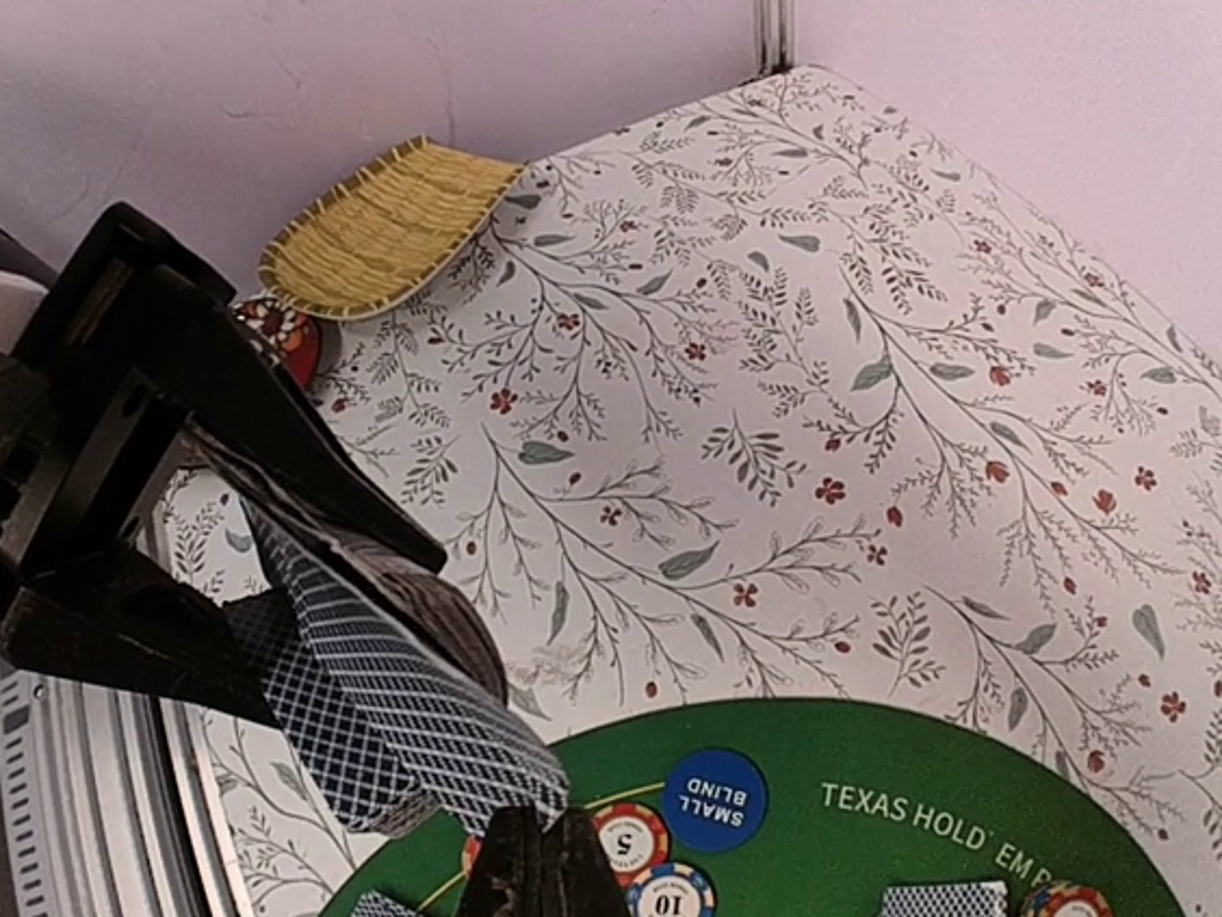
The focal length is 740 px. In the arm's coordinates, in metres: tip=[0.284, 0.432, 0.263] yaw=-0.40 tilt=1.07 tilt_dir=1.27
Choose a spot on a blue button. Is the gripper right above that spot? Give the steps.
Blue button: pixel (713, 792)
Going straight down, the gripper lands at: (644, 889)
Gap right in the image ~ 0.034 m
Gap up in the image ~ 0.042 m
Image right, in the arm's axes = (cos(yaw), sin(yaw)) = (cos(-0.40), sin(-0.40)) = (0.921, -0.389)
Image up, in the arm's axes = (-sin(yaw), cos(yaw)) = (0.389, 0.921)
Move = gap right * image right + gap up * image up = 0.034 * (0.921, -0.389) + 0.042 * (0.389, 0.921) = (0.048, 0.025) m
Goal = tip + move = (0.284, 0.432) + (0.048, 0.025) = (0.332, 0.457) m
Length of the move = sqrt(0.048**2 + 0.025**2) = 0.054 m
Lined up (within 0.02 m)? 0.054 >= 0.02, so no
